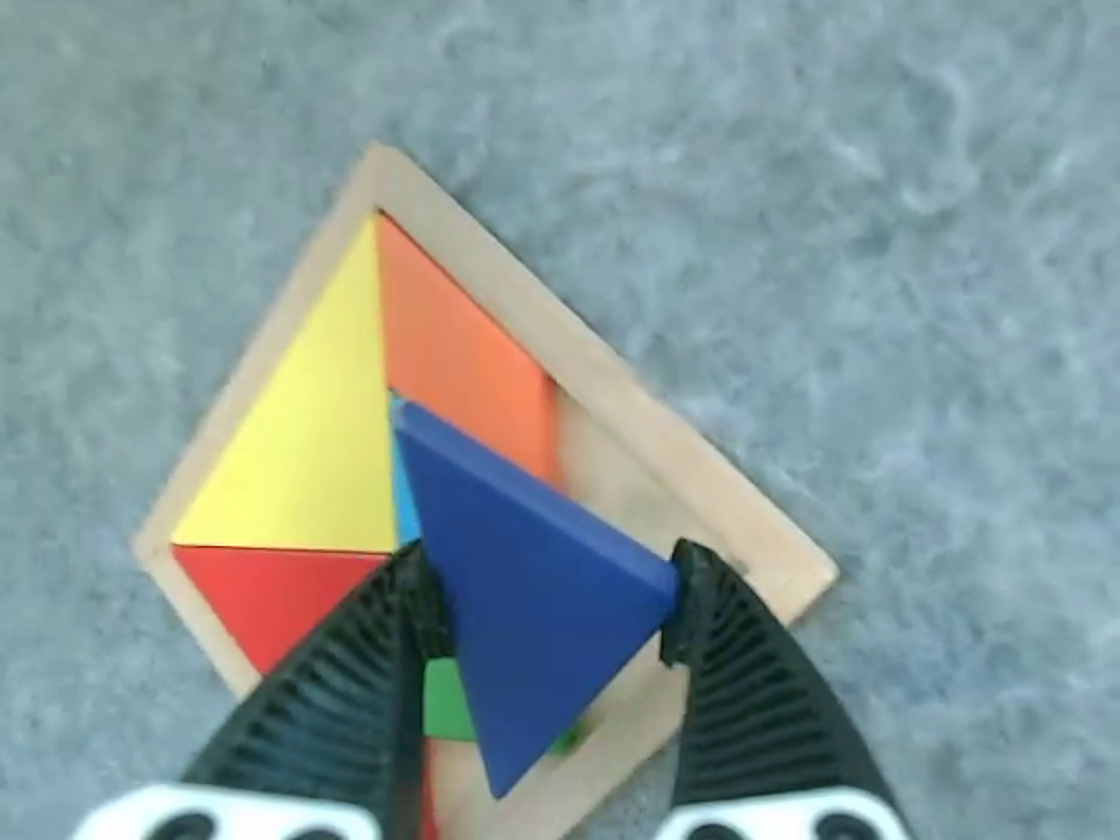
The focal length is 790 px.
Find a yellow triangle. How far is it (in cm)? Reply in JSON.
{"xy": [301, 480], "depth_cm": 17.2}
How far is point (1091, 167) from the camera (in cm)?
11.3
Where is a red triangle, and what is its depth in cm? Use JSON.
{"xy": [270, 595], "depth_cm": 17.7}
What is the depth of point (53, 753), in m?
0.236
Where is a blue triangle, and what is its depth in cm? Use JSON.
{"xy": [557, 595], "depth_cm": 11.3}
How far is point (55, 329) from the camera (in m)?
0.229
